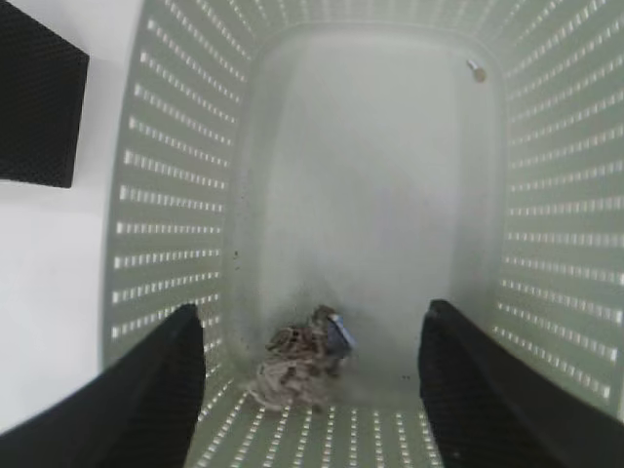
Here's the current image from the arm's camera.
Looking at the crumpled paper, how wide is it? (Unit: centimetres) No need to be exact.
Around 4 centimeters across.
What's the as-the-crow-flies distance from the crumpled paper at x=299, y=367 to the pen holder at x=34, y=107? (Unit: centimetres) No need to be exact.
roughly 17 centimeters
